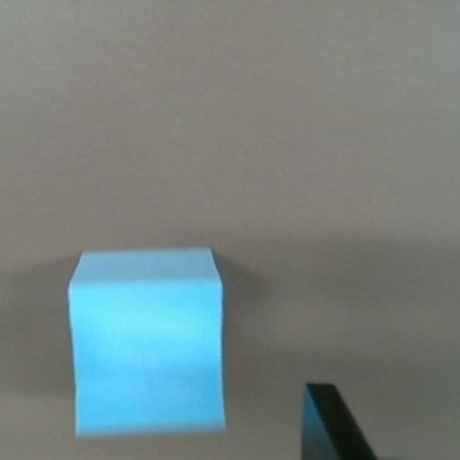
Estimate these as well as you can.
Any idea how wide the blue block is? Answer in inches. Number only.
2.3
